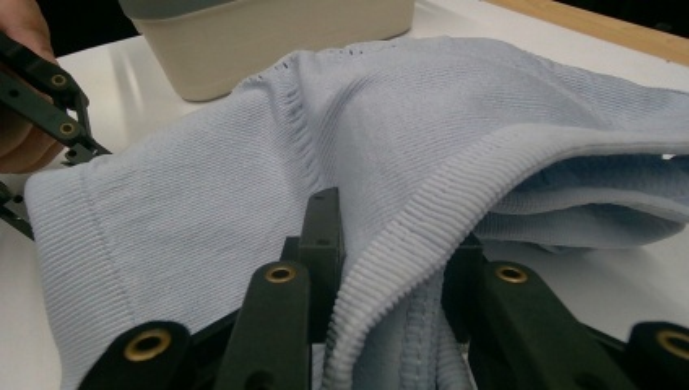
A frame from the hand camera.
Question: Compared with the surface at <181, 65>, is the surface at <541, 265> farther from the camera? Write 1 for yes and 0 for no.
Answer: 0

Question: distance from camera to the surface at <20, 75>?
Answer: 5.9 inches or so.

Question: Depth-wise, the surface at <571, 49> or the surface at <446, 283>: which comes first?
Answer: The surface at <446, 283> is nearer.

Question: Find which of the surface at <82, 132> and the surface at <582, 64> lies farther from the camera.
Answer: It's the surface at <582, 64>.

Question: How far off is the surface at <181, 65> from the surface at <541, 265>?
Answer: Approximately 11.2 inches.

